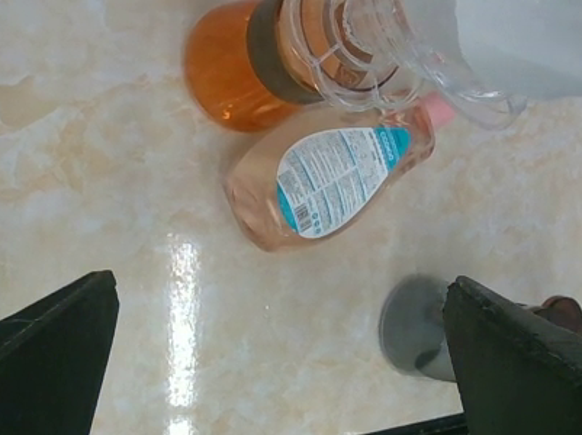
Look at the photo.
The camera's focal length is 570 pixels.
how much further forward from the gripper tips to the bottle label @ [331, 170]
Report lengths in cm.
19.4 centimeters
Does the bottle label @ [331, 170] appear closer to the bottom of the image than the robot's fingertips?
no
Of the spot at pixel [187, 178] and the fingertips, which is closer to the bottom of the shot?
the fingertips
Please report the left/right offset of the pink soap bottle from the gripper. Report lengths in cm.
right: 1.7 centimeters
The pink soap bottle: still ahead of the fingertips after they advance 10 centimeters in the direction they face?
yes
